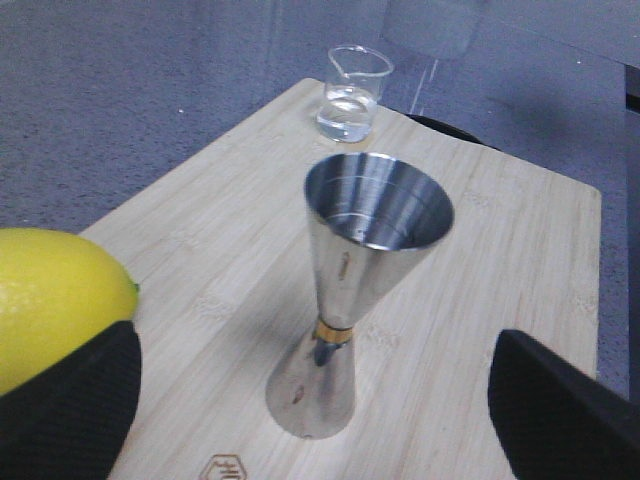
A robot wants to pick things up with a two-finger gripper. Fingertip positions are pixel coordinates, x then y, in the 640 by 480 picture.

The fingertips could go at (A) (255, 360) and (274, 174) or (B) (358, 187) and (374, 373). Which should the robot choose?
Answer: B

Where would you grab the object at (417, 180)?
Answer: [[263, 228], [454, 295]]

